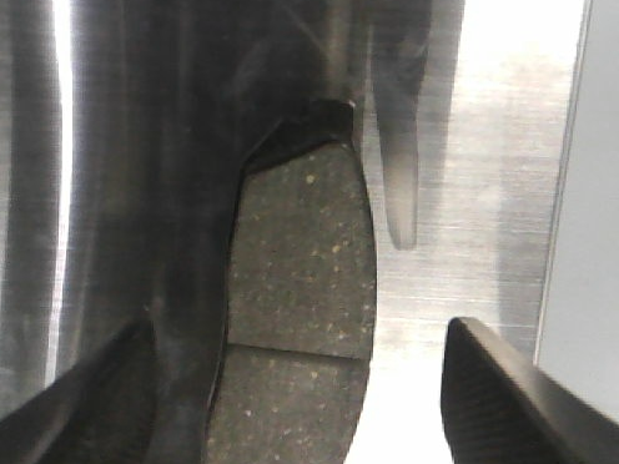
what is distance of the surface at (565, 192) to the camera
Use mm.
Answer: Approximately 156 millimetres.
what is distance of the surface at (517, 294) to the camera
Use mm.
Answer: Approximately 153 millimetres.
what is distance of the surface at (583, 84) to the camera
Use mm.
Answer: Approximately 149 millimetres.
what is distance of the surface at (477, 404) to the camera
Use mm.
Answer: Approximately 99 millimetres.
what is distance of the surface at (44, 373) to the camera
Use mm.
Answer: Approximately 155 millimetres.
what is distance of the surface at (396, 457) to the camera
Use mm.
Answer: Approximately 161 millimetres.
